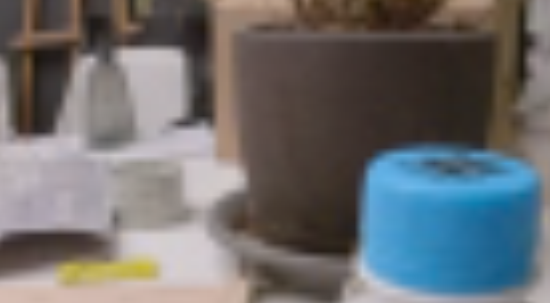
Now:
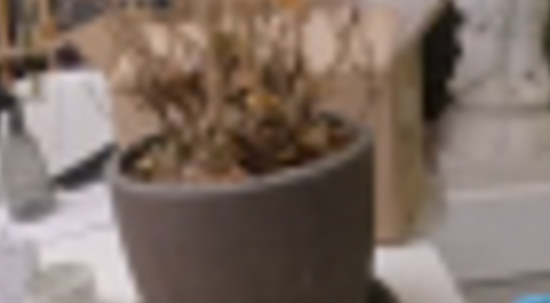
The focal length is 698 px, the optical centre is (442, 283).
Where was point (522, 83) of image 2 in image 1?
out of view
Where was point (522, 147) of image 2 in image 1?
out of view
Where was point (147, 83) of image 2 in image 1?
out of view
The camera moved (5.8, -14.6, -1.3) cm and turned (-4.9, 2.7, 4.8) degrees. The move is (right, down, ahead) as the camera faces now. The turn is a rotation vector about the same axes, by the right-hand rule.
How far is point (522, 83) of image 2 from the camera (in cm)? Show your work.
Same point in image 1: out of view, so can't triangulate
Depth: about 225.1 cm
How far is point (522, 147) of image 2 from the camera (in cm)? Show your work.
Same point in image 1: out of view, so can't triangulate
Depth: about 224.1 cm
